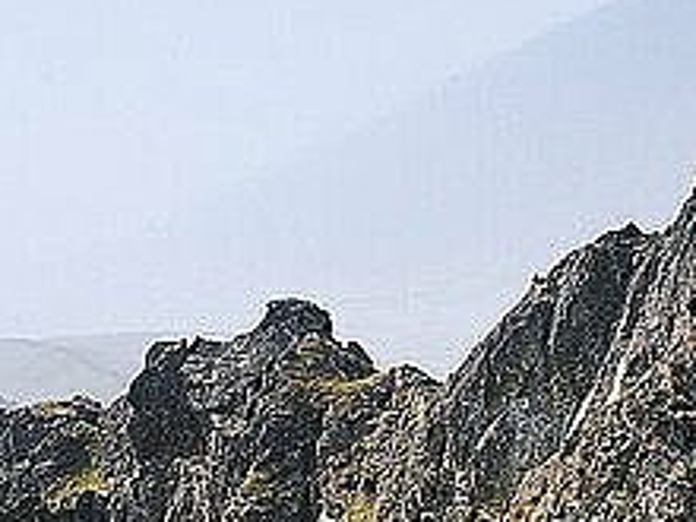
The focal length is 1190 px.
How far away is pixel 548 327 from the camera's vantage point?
45.2m

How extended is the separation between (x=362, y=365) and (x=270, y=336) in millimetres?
6004

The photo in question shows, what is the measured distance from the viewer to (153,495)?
58.8 m

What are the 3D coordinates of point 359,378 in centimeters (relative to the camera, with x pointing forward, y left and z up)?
(6084, -66, -597)

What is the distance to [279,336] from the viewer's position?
6662cm

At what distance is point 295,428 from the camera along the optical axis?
182ft

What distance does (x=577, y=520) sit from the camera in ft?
95.0

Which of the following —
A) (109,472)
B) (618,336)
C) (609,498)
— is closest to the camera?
(609,498)

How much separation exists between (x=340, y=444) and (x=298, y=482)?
2448 mm

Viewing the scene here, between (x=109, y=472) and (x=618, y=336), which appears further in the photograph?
(x=109, y=472)

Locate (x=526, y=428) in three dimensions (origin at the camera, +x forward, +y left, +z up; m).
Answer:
(43.04, -6.57, -6.15)

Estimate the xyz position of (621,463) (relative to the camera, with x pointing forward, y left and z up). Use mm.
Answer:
(28394, -6670, -4942)

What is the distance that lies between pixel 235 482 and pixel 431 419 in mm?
12714

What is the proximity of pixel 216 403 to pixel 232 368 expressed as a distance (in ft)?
9.28

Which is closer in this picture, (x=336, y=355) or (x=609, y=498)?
(x=609, y=498)

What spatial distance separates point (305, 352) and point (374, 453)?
41.8ft

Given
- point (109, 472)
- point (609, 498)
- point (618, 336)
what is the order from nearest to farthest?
point (609, 498)
point (618, 336)
point (109, 472)

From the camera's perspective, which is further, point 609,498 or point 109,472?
point 109,472

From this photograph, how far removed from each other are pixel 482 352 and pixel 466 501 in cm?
658

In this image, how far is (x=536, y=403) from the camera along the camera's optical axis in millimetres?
43551

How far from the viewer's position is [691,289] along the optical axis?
37.4 metres

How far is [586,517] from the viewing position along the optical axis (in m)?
28.7

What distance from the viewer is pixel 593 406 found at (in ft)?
130
